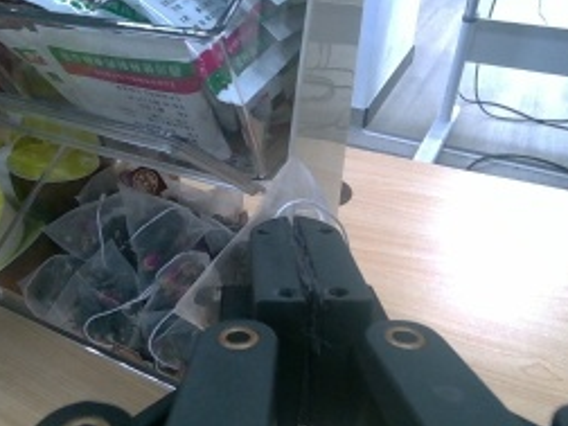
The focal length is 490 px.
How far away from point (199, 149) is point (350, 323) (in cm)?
13.2

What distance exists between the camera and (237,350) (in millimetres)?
68

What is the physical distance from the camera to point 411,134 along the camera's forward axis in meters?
1.846

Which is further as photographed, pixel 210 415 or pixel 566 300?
pixel 566 300

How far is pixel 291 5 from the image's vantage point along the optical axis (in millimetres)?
188

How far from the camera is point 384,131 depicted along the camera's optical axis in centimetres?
185.7

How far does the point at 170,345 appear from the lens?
222mm

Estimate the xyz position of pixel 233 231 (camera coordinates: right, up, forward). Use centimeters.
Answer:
(-2.8, -1.0, 26.8)

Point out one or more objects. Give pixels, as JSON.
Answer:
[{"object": "clear sachet", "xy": [296, 197]}]

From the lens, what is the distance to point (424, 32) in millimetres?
2759

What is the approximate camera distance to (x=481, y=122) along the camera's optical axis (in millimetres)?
1875

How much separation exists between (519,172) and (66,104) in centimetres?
164.5

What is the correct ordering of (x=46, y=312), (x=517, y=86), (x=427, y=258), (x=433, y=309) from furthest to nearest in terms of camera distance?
(x=517, y=86) > (x=427, y=258) > (x=433, y=309) > (x=46, y=312)

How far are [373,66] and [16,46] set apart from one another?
71.49 inches

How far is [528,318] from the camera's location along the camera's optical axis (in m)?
0.322

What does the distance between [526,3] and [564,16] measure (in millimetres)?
194

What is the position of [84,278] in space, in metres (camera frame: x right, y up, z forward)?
(-0.108, -0.035, 0.256)

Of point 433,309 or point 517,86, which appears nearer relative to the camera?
point 433,309
